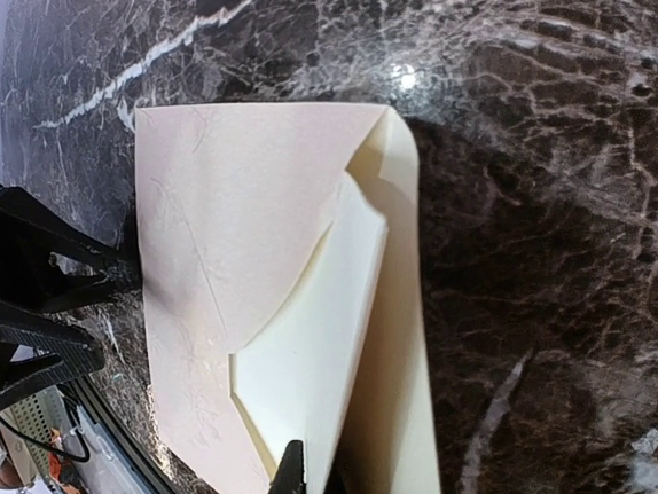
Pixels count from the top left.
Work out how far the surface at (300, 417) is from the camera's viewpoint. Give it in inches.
4.0 inches
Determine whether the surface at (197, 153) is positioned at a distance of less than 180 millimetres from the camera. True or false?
true
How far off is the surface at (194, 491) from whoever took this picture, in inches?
6.8 inches
